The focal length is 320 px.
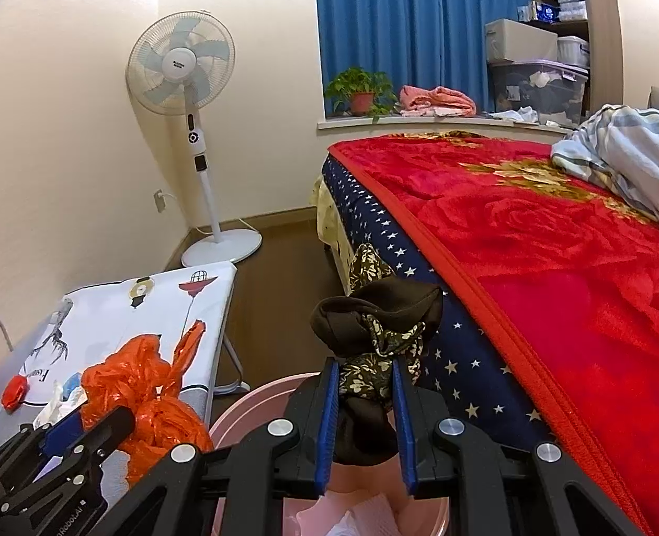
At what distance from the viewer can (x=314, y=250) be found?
1.426 m

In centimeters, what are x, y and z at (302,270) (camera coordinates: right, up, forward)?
(-11.0, -0.9, 128.5)

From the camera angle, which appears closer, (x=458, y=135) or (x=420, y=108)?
(x=458, y=135)

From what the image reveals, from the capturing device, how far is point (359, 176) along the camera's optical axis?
0.614 metres

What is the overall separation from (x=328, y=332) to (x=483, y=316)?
5.82 inches

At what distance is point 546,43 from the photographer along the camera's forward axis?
1.466 m

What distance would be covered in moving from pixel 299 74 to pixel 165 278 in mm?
1194

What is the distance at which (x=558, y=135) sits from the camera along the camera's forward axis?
153.7cm

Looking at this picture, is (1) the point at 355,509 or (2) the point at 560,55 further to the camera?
(2) the point at 560,55

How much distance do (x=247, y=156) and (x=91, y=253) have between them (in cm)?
91.6

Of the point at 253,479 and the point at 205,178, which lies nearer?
the point at 253,479

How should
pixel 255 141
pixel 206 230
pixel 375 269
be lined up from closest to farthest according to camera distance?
pixel 375 269 < pixel 255 141 < pixel 206 230

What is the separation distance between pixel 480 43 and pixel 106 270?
2581 millimetres

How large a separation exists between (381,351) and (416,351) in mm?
17

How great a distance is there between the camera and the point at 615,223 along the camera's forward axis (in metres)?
0.325

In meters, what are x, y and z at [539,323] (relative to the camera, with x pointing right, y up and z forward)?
(0.149, -0.038, 0.192)

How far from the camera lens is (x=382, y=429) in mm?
103

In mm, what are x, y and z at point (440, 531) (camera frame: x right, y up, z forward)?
(82, -208, 180)

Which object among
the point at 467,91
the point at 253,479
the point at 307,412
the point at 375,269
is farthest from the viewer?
the point at 467,91

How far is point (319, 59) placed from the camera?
4.240 ft

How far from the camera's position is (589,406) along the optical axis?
12.5 centimetres

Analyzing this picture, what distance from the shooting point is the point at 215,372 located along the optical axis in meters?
0.379

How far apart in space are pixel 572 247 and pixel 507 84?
7.229ft
